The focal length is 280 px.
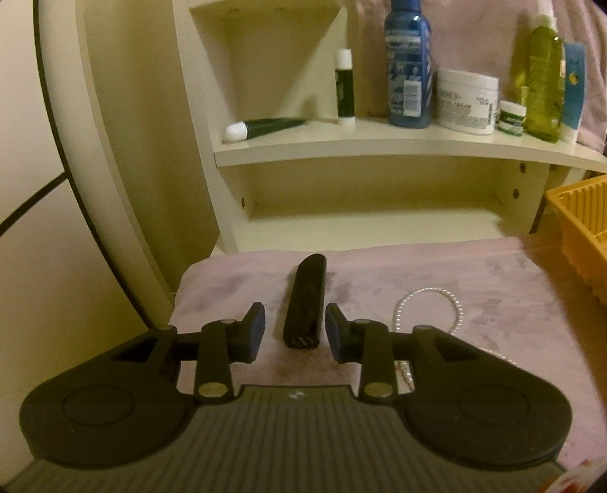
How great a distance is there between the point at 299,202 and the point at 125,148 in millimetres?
229

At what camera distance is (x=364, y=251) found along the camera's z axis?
23.5 cm

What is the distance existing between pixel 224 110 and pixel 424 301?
0.744 feet

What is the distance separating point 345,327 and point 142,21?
34.5cm

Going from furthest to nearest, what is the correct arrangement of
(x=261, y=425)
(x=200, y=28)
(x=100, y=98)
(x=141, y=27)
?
(x=100, y=98), (x=141, y=27), (x=200, y=28), (x=261, y=425)

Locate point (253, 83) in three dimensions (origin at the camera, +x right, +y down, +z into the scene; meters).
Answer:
(-0.043, -0.159, 0.252)

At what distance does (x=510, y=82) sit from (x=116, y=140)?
47.0cm

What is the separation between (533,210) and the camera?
22.8 centimetres

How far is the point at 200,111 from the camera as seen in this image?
18.5cm

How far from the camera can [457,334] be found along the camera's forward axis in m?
0.16

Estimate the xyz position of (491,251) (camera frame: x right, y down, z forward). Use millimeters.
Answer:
(178, 9, 215)

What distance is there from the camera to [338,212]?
302mm

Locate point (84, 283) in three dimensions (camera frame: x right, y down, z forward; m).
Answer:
(-0.273, 0.055, 0.287)

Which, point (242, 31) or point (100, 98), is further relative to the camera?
point (100, 98)

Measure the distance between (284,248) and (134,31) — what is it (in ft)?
0.97

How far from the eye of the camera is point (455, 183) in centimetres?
30.2

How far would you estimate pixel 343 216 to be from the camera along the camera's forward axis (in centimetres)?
29.6

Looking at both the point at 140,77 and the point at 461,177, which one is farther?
the point at 461,177

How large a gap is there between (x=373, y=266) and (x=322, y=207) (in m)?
0.12

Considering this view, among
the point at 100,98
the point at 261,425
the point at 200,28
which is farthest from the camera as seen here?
the point at 100,98

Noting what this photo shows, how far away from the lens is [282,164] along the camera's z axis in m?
0.31

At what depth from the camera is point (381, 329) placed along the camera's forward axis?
0.307 ft
